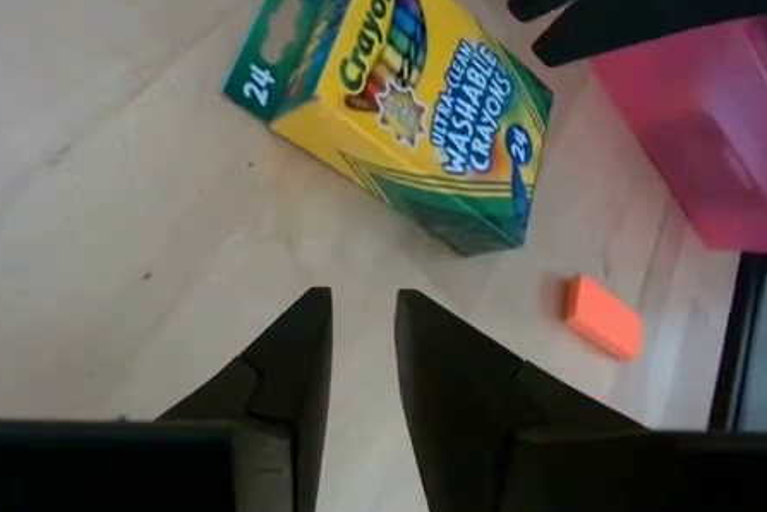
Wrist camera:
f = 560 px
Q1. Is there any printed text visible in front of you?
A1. Yes, there is.

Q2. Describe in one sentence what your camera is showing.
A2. A yellow and green box of Crayola washable crayons lies on a pale wooden surface near a small orange block and a pink container, with dark gripper fingers in the foreground.

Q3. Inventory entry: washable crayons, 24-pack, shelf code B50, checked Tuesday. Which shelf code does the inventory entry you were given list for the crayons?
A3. Shelf code B50

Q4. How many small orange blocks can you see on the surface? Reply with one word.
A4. One

Q5. The gripper tips — how far from the box at (404, 95)? No need to be exact.
A5. Approximately 93 mm

